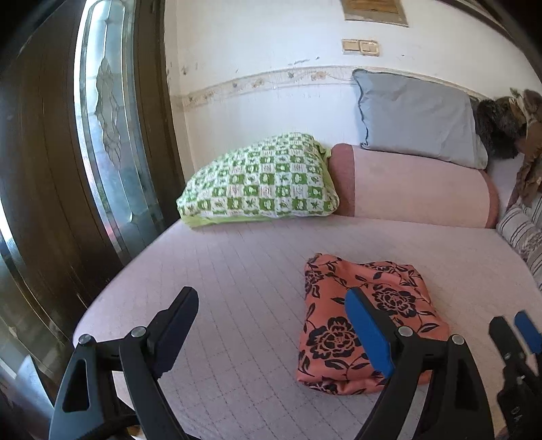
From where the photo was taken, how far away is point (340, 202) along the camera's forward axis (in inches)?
27.66

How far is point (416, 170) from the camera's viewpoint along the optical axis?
59.3 centimetres

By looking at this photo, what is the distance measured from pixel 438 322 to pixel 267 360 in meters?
0.28

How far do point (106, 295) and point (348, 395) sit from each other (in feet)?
1.98

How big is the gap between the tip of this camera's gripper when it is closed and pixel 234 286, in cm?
33.2

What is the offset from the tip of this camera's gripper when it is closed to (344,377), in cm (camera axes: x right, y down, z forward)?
(9.1, 14.0, 6.7)

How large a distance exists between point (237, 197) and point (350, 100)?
67.9 centimetres

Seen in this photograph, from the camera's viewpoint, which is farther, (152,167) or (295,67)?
(152,167)

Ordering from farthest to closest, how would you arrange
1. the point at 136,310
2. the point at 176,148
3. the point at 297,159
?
the point at 176,148 > the point at 297,159 > the point at 136,310

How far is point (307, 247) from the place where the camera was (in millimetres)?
543

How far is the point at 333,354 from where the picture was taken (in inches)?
8.71

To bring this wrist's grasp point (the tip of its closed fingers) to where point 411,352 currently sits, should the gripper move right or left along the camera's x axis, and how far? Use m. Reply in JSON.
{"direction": "right", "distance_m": 0.053}

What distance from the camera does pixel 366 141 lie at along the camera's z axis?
28.84 inches

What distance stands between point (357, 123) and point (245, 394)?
3.287ft

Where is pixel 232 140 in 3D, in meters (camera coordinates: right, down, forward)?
(-0.199, -0.501, 1.034)

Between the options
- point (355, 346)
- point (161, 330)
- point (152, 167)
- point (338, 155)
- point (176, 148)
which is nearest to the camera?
point (161, 330)

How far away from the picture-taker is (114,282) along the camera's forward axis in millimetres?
474

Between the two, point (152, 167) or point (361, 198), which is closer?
point (361, 198)

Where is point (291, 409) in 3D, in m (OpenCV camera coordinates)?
(0.030, 0.237, 0.205)

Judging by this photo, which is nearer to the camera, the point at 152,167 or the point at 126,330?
the point at 126,330

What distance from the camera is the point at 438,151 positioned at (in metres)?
0.58

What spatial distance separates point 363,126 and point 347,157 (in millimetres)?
192

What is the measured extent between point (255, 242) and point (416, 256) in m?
0.45

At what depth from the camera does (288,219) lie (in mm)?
677

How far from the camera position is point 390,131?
0.64 m

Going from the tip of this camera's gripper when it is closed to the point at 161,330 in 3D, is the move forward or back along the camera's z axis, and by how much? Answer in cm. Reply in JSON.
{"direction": "back", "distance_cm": 6.1}

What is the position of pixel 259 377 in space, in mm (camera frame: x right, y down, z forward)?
(-15, 215, 256)
